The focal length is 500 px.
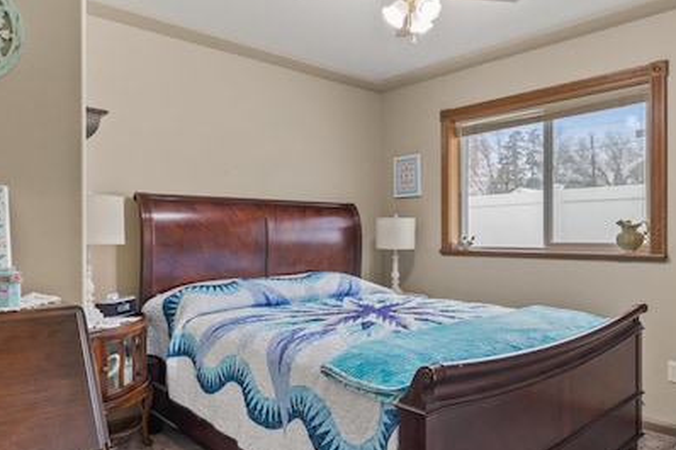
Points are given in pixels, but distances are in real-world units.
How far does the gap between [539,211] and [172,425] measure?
2.83m

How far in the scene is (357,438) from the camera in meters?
1.68

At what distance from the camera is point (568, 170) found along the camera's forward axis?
11.3ft

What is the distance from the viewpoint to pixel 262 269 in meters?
3.83

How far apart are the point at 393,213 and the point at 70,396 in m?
3.66

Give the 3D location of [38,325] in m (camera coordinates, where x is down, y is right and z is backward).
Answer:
(0.23, -0.68, -1.25)

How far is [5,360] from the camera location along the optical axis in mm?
1172

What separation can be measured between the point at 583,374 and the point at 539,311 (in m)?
0.56

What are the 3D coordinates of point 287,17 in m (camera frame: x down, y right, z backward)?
(-1.31, -0.30, -3.21)

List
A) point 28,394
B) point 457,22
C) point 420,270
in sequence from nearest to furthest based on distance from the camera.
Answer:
1. point 28,394
2. point 457,22
3. point 420,270

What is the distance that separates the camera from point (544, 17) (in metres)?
3.01

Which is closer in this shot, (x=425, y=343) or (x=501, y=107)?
(x=425, y=343)

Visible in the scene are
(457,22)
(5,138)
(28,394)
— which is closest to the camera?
(28,394)

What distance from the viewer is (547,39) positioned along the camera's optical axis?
329cm

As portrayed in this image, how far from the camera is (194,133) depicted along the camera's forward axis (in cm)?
365

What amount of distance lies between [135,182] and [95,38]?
890mm

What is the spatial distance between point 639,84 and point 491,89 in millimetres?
1095

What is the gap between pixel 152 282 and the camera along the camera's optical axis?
11.0 ft

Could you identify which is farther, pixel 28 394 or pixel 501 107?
pixel 501 107

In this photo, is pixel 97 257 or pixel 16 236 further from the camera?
pixel 97 257

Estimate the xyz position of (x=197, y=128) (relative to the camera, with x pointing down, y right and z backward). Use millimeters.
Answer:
(-683, -964, -3674)

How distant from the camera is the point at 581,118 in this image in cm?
334

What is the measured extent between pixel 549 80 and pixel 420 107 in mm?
1244
